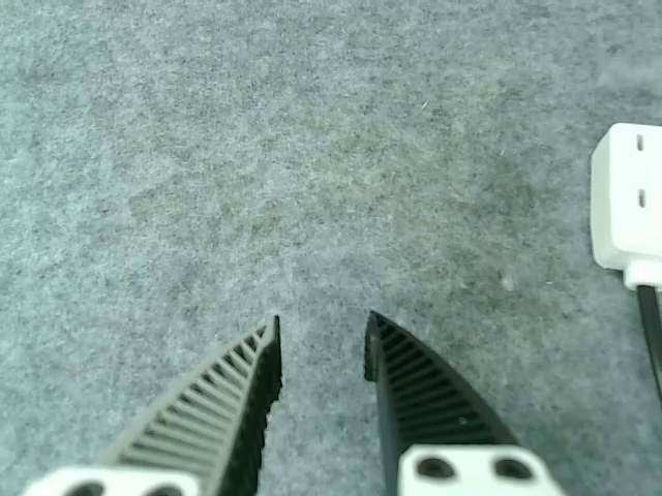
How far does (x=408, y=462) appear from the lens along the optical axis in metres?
0.070

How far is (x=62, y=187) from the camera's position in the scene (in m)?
0.195

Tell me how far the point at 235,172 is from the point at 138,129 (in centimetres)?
4.7

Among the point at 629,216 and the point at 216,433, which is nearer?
the point at 216,433

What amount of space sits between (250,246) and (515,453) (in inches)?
5.00

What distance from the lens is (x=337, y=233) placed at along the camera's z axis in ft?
0.590

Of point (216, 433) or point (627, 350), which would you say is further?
point (627, 350)

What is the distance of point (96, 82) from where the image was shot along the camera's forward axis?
206 millimetres

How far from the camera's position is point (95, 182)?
0.194m

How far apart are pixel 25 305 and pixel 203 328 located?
0.072 metres

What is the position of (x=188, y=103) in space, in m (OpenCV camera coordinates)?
(-0.056, -0.060, 0.200)

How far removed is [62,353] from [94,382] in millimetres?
17

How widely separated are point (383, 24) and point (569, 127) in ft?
0.284

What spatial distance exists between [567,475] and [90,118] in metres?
0.227

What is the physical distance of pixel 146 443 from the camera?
0.267ft

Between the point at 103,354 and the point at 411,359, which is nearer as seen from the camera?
the point at 411,359

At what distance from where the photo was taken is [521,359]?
16.3 cm

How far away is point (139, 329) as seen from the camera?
0.177 m

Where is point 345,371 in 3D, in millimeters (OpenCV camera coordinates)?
(9, 45, 168)

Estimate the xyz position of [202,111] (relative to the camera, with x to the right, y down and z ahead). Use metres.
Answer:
(-0.050, -0.056, 0.198)

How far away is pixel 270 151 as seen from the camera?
191mm
